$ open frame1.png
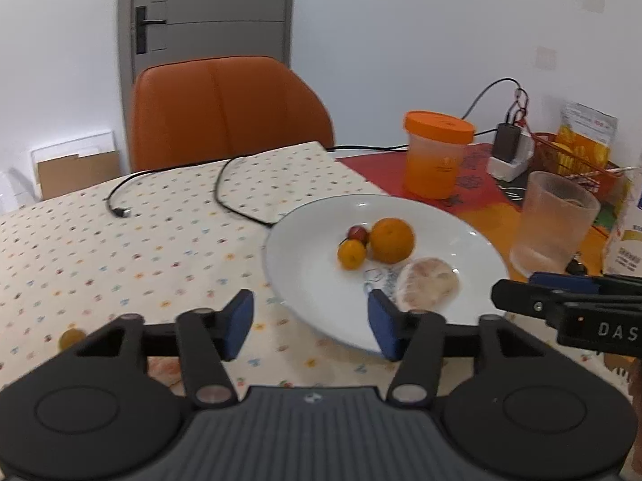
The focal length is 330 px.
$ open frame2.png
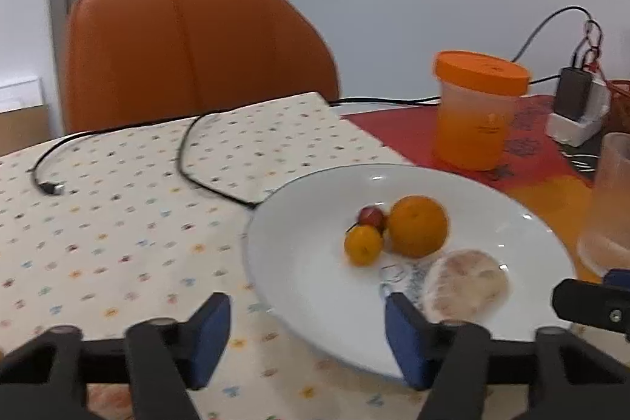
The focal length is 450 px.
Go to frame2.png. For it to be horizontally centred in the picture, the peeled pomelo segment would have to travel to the left.
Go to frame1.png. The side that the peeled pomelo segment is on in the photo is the right.
